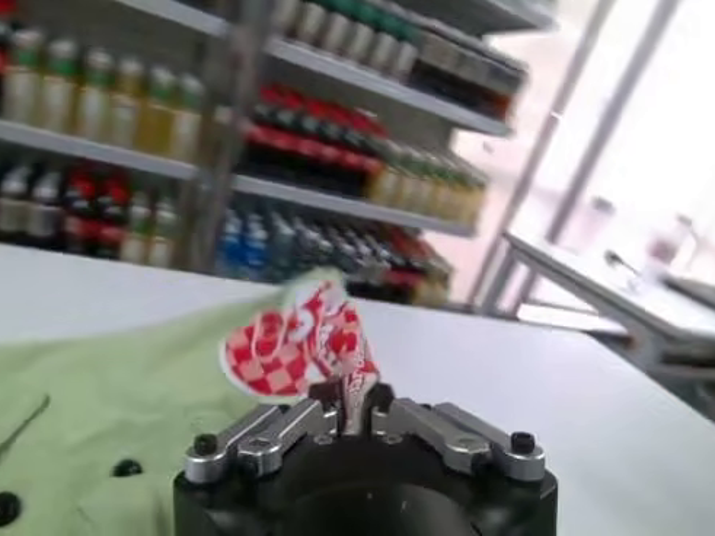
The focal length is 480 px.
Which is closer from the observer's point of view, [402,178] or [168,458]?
[168,458]

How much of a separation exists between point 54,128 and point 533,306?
266.6 centimetres

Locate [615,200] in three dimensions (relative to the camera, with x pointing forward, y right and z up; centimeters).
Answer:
(278.7, 144.3, 37.9)

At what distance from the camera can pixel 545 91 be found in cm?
233.9

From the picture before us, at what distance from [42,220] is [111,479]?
110.6 cm

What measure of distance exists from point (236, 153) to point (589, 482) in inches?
39.22

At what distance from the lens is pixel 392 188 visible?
5.012ft

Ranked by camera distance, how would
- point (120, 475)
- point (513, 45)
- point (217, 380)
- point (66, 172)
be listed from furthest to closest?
point (513, 45) > point (66, 172) > point (217, 380) > point (120, 475)

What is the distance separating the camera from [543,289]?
2.912m

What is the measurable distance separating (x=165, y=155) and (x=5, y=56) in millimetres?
390

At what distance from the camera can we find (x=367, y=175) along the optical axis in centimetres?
149.7

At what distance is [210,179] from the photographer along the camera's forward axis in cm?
118.5

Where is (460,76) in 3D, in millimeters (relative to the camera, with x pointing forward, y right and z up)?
(1507, 317, 591)

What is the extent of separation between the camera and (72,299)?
39.0 cm

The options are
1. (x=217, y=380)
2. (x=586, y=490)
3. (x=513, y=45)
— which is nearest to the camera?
(x=217, y=380)

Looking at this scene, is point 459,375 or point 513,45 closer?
point 459,375

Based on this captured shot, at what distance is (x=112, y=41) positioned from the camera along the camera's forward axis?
1.290m

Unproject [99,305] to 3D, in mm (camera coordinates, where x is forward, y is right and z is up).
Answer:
(399, -224, -32)

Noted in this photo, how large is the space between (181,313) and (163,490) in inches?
7.89

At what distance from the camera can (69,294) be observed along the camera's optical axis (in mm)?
394

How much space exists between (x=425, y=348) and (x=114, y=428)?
0.359 m

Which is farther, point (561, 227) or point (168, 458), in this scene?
point (561, 227)

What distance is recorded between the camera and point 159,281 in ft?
1.541
